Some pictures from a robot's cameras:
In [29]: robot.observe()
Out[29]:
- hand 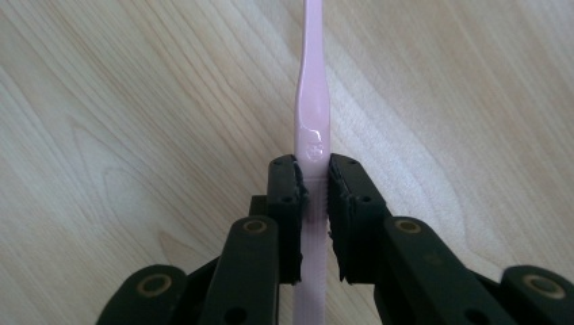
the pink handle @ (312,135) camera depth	9.7 centimeters
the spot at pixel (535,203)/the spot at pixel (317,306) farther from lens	The spot at pixel (535,203)
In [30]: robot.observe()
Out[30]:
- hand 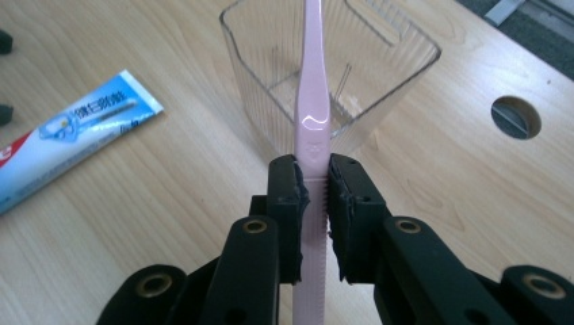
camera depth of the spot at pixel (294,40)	25.7 centimeters
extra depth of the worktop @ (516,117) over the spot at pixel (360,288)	7.9 centimeters
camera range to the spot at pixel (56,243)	23.3 centimeters
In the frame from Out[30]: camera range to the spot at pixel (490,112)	29.4 centimeters
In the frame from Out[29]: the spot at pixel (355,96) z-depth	14.9 centimeters
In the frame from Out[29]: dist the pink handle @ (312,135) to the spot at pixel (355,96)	6.4 centimeters
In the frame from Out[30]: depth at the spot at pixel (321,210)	10.2 centimeters
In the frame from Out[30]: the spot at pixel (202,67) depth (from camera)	29.8 centimeters
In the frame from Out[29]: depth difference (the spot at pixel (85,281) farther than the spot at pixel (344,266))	7.3 centimeters
